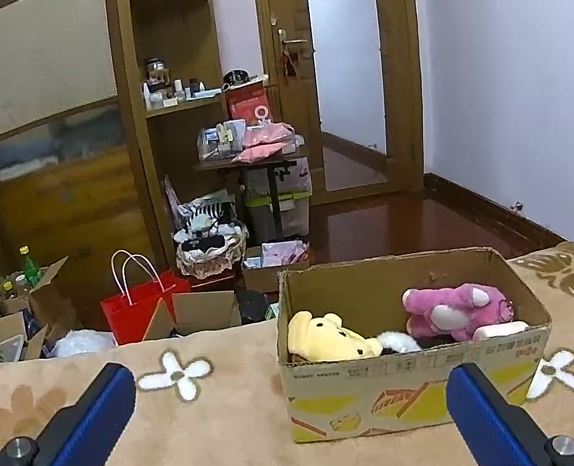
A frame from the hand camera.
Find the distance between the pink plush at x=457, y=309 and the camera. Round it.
around 14 inches
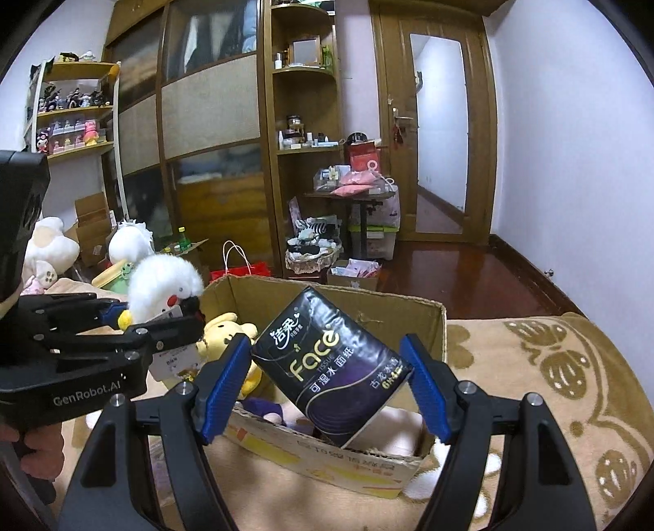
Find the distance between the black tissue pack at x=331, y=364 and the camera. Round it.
around 4 inches
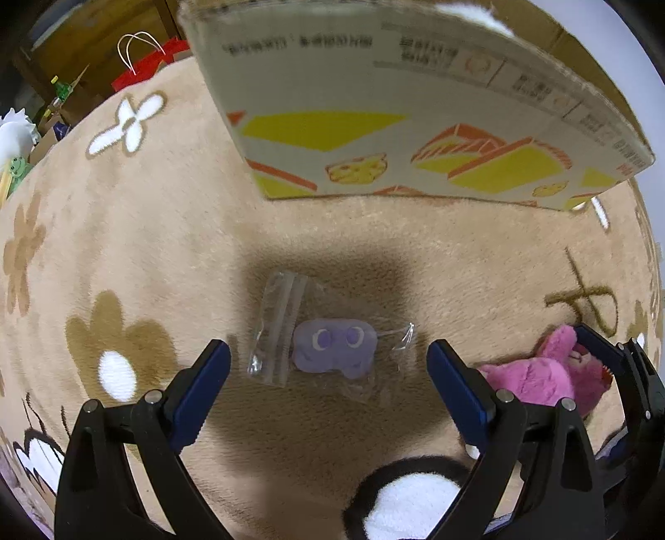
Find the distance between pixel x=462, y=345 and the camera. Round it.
around 5 inches
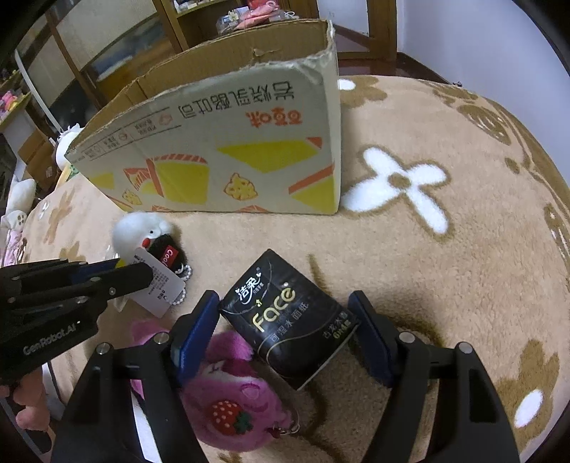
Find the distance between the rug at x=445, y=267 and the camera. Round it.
around 4 inches
